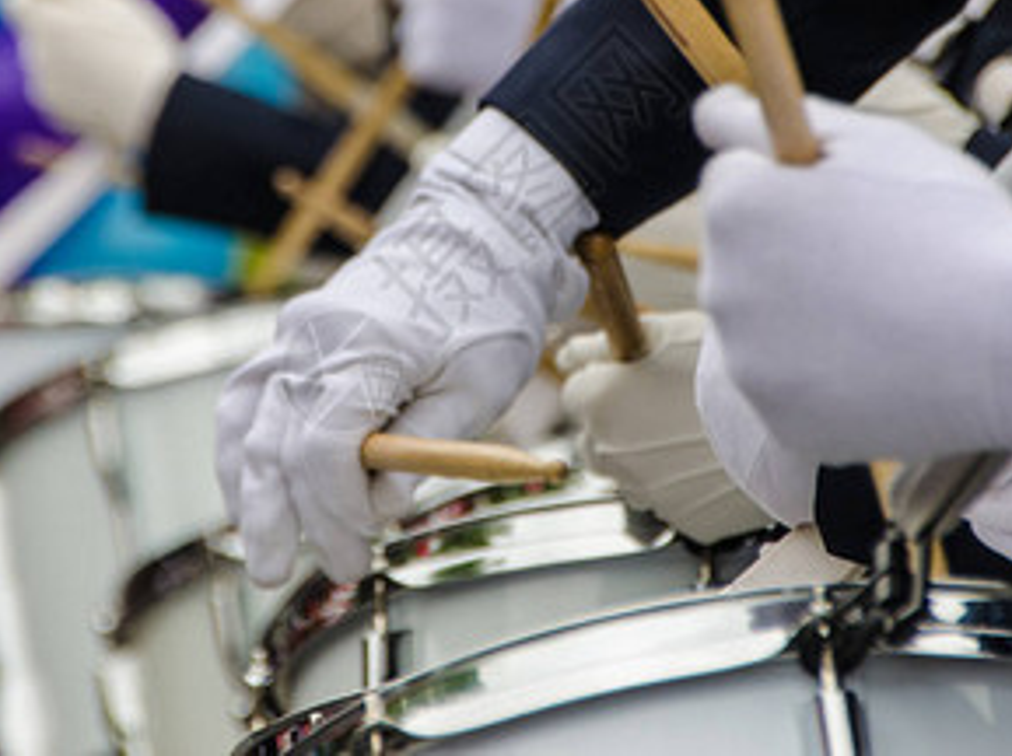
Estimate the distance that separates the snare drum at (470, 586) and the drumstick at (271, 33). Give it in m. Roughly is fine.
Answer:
0.9 m
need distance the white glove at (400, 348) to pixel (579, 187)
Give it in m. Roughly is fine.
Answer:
0.1 m
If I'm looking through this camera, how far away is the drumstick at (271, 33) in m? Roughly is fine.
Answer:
2.5 m
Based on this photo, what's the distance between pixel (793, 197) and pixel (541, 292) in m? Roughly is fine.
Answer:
0.3 m
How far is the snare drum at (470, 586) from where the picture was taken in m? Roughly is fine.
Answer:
1.7 m
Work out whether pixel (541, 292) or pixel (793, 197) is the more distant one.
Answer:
pixel (541, 292)
